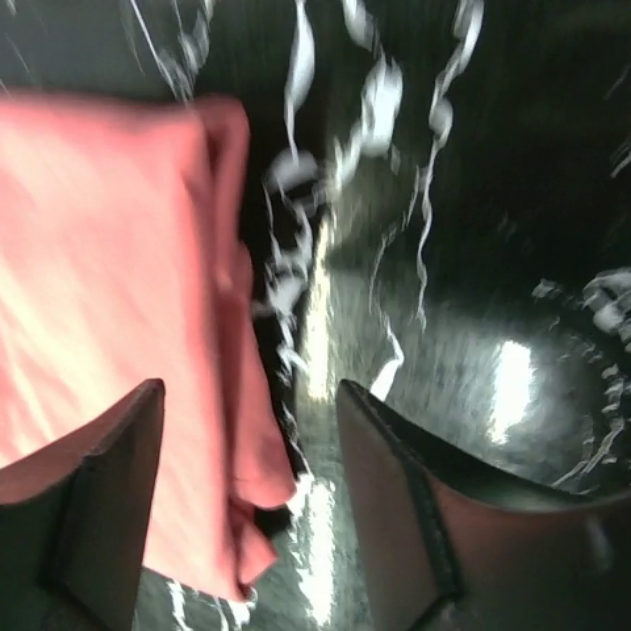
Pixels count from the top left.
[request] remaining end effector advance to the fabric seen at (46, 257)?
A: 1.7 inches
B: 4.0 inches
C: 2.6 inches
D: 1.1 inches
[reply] C
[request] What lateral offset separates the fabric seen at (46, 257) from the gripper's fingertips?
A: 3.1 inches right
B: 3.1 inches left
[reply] B
